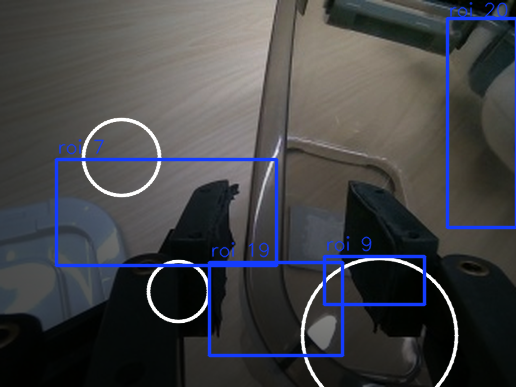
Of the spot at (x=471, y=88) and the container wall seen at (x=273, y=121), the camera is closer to the container wall seen at (x=273, y=121).
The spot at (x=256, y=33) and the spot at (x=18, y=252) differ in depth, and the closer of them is the spot at (x=18, y=252).
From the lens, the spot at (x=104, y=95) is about 0.294 metres away.
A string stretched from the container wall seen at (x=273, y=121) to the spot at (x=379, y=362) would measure 0.165 metres.
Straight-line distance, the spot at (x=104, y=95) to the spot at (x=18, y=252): 0.148 metres.
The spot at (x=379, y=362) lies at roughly 0.213 metres from the camera.
